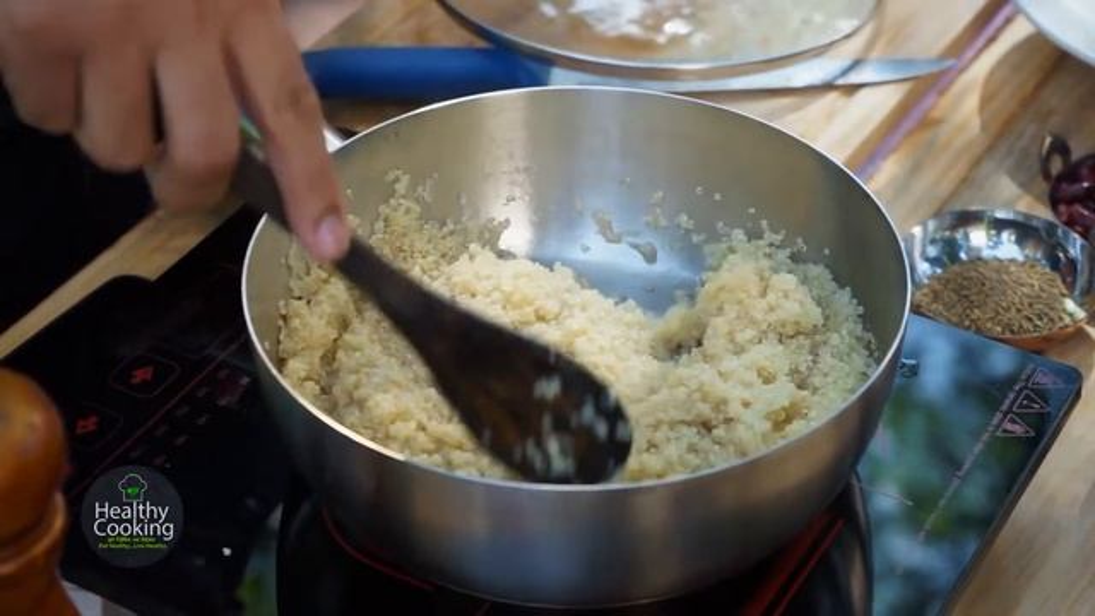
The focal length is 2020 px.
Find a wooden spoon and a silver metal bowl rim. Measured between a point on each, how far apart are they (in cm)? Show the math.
Wooden spoon: at (483, 363), depth ≈ 76.8 cm
Silver metal bowl rim: at (589, 486), depth ≈ 65.7 cm
Offset in the image plane ≈ 5.3 cm
Depth offset = 76.8 - 65.7 = 11.1 cm
Total distance = sqrt(offset in the image plane^2 + depth offset^2) = sqrt(5.3^2 + 11.1^2) = 12.3 cm
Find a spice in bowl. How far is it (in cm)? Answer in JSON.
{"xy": [998, 298], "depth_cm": 87.5}
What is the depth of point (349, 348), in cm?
82.6
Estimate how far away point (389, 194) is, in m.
0.878
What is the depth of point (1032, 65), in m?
1.005
